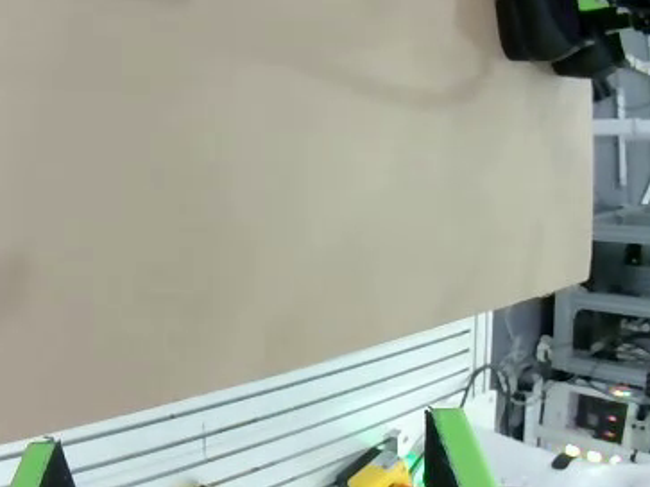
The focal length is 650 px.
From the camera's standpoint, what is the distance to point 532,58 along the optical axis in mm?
727

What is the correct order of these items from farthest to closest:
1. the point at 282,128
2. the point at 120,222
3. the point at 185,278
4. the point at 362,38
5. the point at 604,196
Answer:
the point at 604,196 > the point at 362,38 > the point at 282,128 > the point at 185,278 > the point at 120,222

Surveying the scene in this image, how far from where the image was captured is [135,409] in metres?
0.439

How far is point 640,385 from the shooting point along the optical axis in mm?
2410

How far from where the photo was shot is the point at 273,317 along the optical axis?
52.1 centimetres

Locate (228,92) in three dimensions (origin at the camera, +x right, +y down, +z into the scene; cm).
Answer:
(-7.0, -11.3, 47.3)

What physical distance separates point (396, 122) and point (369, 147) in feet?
0.150

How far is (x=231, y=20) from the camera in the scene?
47.1 cm

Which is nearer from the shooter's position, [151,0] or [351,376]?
[151,0]

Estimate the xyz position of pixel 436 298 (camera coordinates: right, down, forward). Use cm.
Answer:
(11.5, 5.6, 66.7)

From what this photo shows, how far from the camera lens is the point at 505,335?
8.284 ft

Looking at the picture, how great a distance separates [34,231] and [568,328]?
101.17 inches

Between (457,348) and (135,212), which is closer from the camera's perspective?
(135,212)

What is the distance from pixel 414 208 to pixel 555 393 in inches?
95.10

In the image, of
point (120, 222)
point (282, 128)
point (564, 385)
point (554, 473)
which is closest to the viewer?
point (120, 222)

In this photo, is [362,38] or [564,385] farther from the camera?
[564,385]

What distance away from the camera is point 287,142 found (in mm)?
516

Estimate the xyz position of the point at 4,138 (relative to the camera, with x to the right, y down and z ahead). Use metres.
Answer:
(-0.194, -0.066, 0.361)

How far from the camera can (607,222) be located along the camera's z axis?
2699 mm

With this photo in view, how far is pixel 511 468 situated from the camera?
81.9cm

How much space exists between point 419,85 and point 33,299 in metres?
0.417

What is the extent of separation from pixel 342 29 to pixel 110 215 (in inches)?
10.57

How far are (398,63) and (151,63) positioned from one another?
0.262 metres
